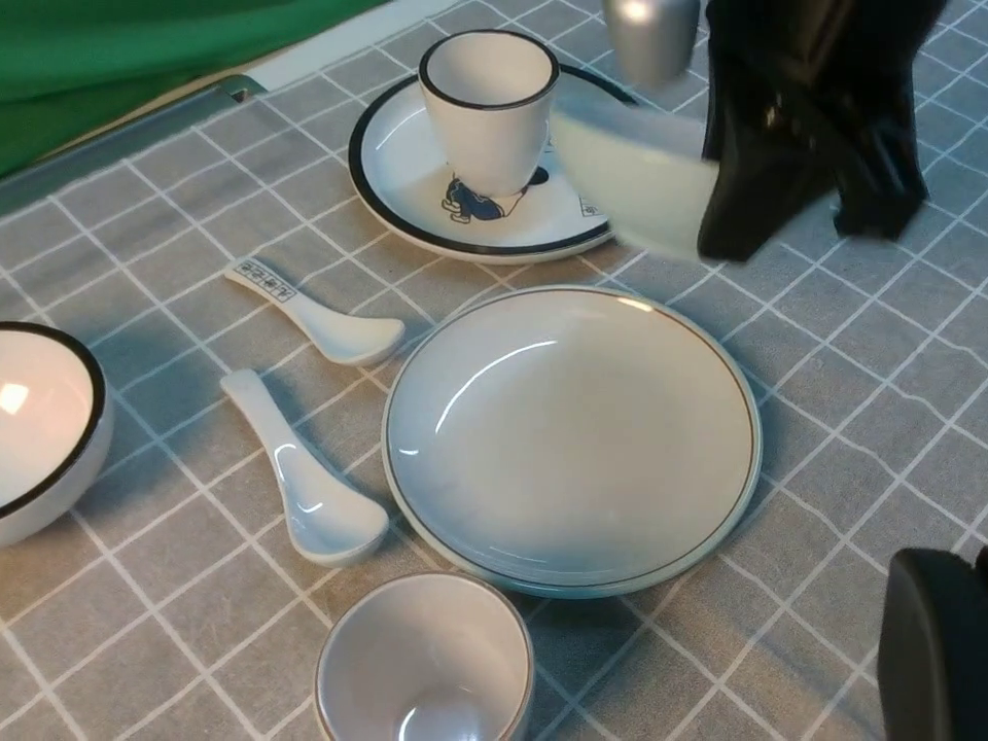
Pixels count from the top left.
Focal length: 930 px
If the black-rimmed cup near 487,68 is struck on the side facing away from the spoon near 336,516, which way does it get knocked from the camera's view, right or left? left
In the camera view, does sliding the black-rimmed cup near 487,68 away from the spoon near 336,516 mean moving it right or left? right
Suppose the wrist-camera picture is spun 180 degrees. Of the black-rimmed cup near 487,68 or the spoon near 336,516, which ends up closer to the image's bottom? the black-rimmed cup
